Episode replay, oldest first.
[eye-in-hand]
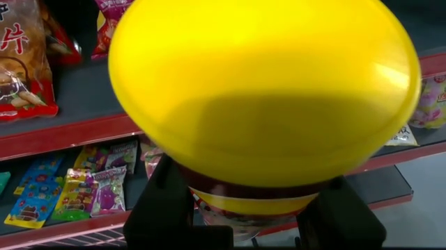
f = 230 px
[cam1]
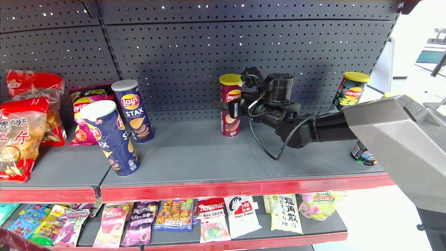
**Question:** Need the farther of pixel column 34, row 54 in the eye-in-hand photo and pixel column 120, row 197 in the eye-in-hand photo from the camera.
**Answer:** pixel column 120, row 197 in the eye-in-hand photo

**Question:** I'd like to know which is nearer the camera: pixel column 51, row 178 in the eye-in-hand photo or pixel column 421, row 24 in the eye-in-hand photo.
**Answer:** pixel column 421, row 24 in the eye-in-hand photo

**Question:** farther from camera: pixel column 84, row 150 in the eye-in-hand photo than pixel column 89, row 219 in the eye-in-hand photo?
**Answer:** yes

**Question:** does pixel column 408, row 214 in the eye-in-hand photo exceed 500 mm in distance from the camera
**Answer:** yes

